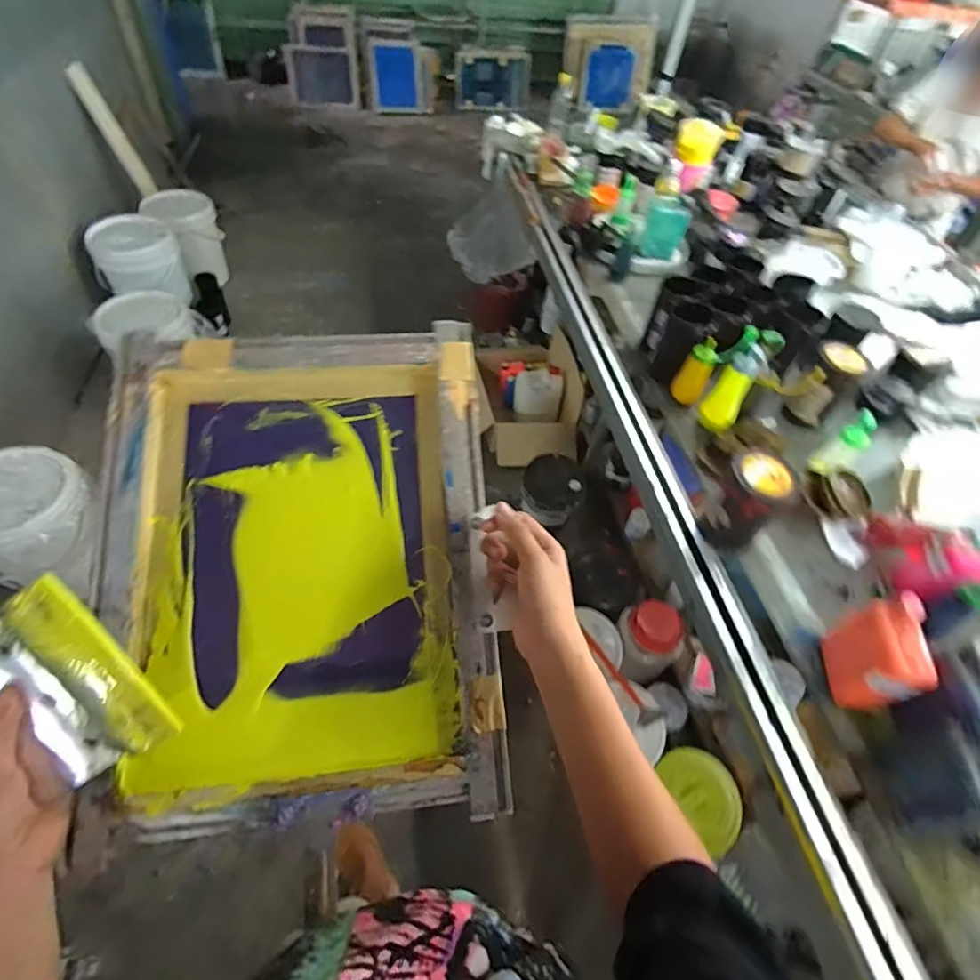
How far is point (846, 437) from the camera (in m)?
0.991
